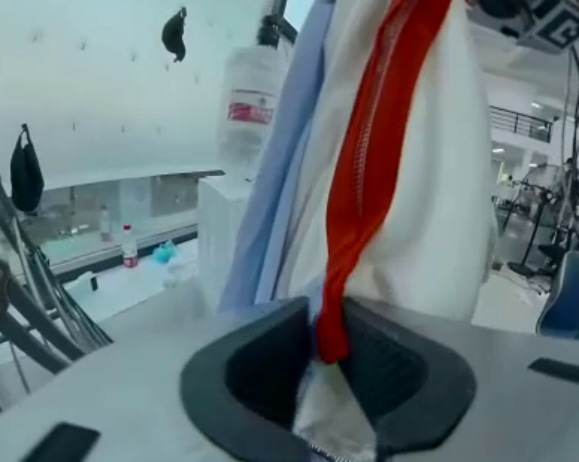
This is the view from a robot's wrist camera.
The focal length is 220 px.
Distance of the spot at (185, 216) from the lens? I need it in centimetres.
133 cm

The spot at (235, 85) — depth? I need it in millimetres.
617 mm

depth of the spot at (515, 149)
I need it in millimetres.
2866 mm

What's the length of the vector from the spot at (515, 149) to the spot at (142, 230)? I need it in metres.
5.54 m

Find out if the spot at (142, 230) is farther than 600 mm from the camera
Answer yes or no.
yes

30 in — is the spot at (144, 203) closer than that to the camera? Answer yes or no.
no

